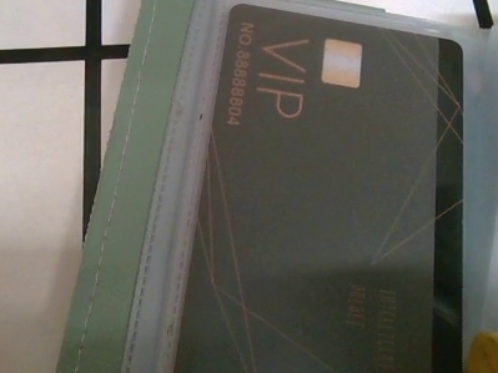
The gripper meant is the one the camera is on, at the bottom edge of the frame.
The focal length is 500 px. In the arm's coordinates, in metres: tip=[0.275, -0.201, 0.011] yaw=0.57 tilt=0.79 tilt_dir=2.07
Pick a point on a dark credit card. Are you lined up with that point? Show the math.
Dark credit card: at (321, 323)
Where the gripper would land if lowered vertically: (224, 356)
Error right in the image ≈ 0.018 m
Error up in the image ≈ 0.006 m
Image right, in the arm's axes = (cos(yaw), sin(yaw)) = (cos(0.57), sin(0.57)) = (0.842, 0.540)
Image up, in the arm's axes = (-sin(yaw), cos(yaw)) = (-0.540, 0.842)
Move = error right * image right + error up * image up = 0.018 * (0.842, 0.540) + 0.006 * (-0.540, 0.842) = (0.012, 0.015) m
Target = tip + move = (0.275, -0.201) + (0.012, 0.015) = (0.287, -0.186) m
Distance to move = sqrt(0.012^2 + 0.015^2) = 0.019 m
Lined up (within 0.02 m)? 0.019 < 0.02, so yes
